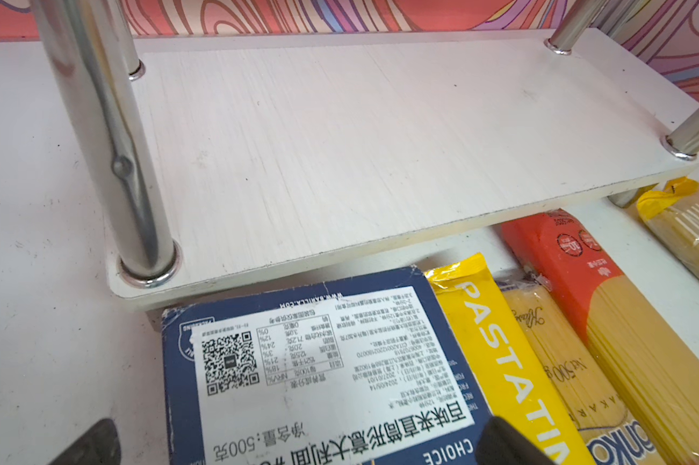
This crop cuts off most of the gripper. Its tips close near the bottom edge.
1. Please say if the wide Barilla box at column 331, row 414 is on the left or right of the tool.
right
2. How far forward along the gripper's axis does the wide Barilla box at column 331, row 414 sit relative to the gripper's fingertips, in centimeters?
roughly 4.1 centimeters
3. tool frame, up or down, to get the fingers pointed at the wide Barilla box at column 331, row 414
down
